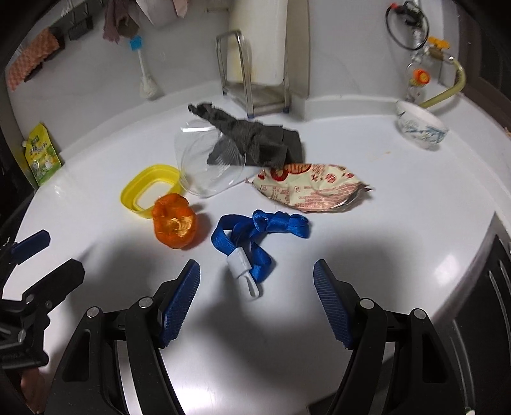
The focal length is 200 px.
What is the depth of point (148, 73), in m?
0.332
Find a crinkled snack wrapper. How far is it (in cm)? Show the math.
Pixel: (307, 188)
Endpoints: (311, 164), (311, 211)
Size in the image = 211 - 164 = 47 px
Actual size: about 4.4 cm
Distance = focal length * actual size / size in the image = 200 * 4.4 / 47 = 18.7 cm
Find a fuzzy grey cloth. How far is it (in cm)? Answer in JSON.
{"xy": [268, 146], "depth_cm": 15.1}
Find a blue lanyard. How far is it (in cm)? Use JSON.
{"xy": [247, 229], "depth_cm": 15.6}
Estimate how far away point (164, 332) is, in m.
0.062
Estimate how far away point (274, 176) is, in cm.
17.2
